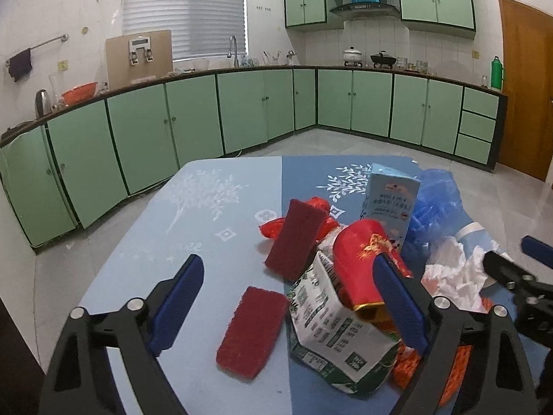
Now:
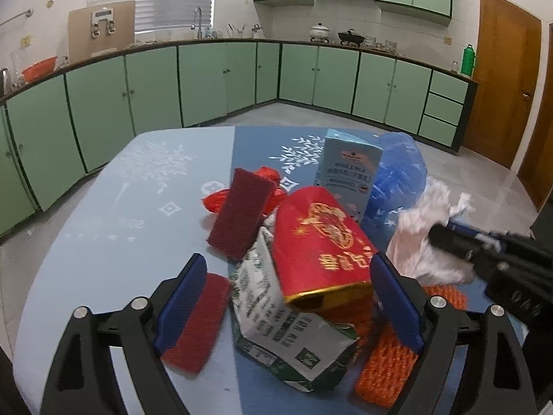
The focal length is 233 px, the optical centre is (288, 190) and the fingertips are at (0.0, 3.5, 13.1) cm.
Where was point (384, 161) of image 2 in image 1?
[424, 195]
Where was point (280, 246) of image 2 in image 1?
[344, 267]
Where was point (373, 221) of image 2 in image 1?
[413, 245]
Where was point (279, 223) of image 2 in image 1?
[342, 248]
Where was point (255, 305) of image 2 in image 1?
[314, 316]
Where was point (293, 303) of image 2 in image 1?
[355, 314]
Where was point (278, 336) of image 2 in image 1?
[331, 342]
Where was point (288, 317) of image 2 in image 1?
[342, 324]
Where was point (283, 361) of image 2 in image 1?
[333, 365]
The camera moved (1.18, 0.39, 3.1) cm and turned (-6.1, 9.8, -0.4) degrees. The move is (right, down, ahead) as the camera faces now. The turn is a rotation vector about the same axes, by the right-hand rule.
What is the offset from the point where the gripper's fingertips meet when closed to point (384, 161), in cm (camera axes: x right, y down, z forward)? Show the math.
Match in image 1: (424, 195)
Lens distortion: too large to triangulate
Depth by eye: about 20.8 cm
Right of the camera: about 9.2 cm
Down from the camera: about -2.8 cm
From the fingertips = (right, down, depth) - fingertips = (9.2, -2.8, 20.8) - (0.0, 3.5, 13.1) = (9.2, -6.3, 7.7) cm
Between the fingers? no
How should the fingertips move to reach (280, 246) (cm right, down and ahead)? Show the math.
Match in image 1: (344, 267)
Lens distortion: too large to triangulate
Depth by eye: about 13.4 cm
Right of the camera = (x - centre x) * depth / focal length = (280 - 288) * 13.4 / 233 = -0.5 cm
Down from the camera = (y - centre y) * depth / focal length = (246 - 190) * 13.4 / 233 = 3.2 cm
From the fingertips = (right, down, depth) - fingertips = (-0.5, 3.2, 13.4) - (0.0, 3.5, 13.1) = (-0.5, -0.3, 0.3) cm
Between the fingers? yes
